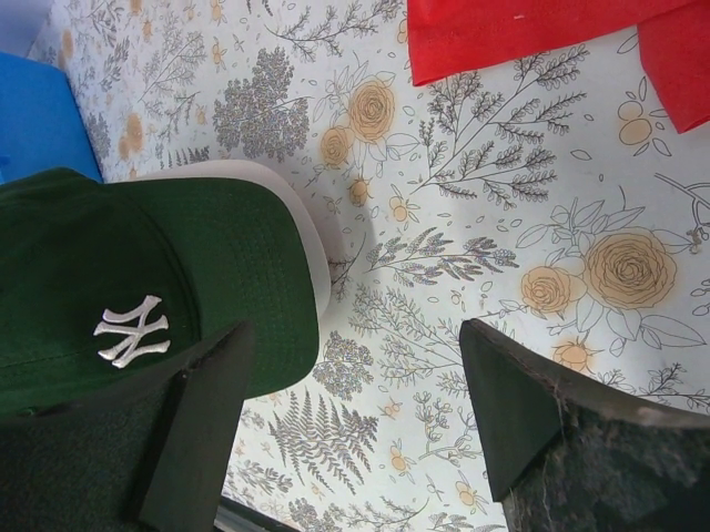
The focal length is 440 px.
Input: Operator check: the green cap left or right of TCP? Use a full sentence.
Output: From the hand's current position, the green cap is to the left.
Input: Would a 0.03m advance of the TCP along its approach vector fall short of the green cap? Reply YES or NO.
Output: YES.
